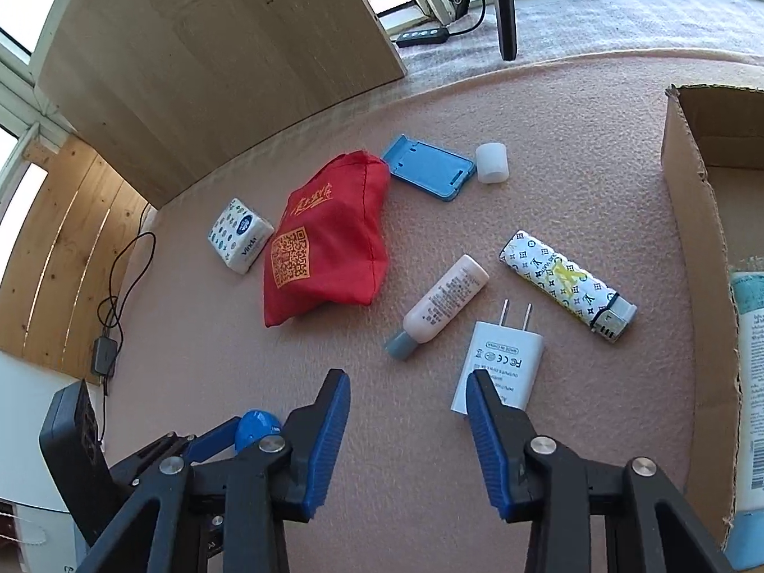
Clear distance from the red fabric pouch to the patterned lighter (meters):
0.074 meters
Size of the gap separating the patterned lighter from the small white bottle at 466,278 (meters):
0.012 meters
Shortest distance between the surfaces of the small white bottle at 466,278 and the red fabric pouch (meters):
0.027 meters
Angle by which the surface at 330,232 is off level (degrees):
39 deg
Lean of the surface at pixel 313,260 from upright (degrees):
69 deg
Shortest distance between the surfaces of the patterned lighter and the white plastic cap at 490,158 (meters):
0.048 meters
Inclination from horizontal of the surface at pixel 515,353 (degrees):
2 deg
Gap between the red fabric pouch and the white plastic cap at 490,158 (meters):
0.060 meters
